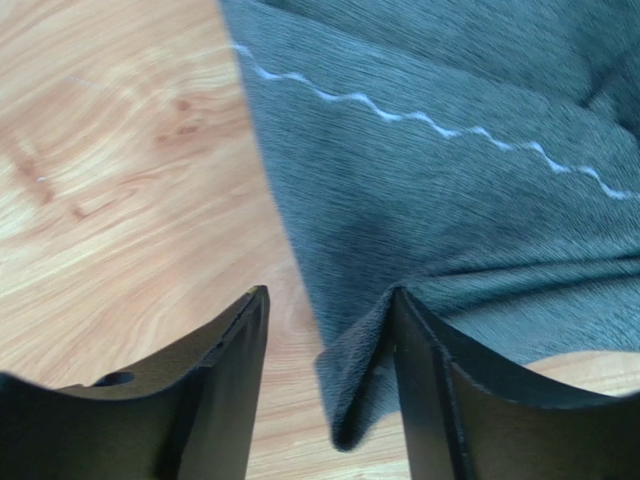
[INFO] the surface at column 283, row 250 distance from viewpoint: 0.196 m
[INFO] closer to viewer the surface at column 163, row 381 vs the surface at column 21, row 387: the surface at column 21, row 387
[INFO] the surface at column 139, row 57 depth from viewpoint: 0.201 m
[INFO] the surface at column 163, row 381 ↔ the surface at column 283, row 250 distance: 0.125 m
